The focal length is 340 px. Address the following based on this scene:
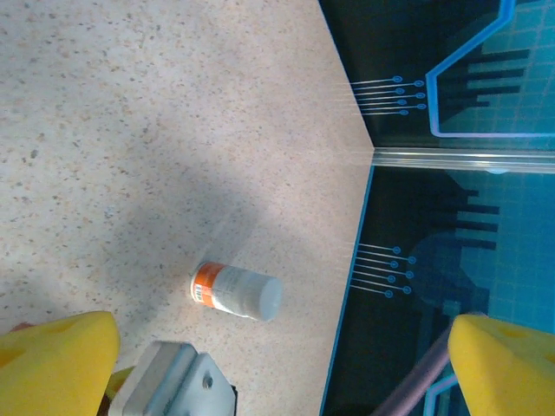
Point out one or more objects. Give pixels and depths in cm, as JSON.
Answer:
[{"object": "white bottle", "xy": [236, 292], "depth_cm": 30.5}]

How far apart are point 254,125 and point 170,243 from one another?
0.178 m

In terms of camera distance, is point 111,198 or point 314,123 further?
point 314,123

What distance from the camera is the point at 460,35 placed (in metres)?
0.545

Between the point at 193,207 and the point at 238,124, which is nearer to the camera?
the point at 193,207

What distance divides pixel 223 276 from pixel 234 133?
15.7 centimetres

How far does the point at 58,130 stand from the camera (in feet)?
0.704

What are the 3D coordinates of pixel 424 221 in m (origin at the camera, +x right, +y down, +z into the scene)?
(0.364, 0.035, 0.834)

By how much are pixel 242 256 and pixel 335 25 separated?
0.448m

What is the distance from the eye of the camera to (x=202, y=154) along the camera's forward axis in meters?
0.333

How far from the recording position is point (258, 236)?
0.439 m

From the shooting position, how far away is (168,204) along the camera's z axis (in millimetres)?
302

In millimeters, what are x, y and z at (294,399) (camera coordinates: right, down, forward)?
(30, 342, 599)

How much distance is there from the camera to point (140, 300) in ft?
0.933

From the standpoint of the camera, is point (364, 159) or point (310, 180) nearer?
point (310, 180)

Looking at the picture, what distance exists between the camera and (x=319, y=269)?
63.7 centimetres

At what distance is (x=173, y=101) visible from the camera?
0.295 meters

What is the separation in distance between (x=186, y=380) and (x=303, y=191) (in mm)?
410
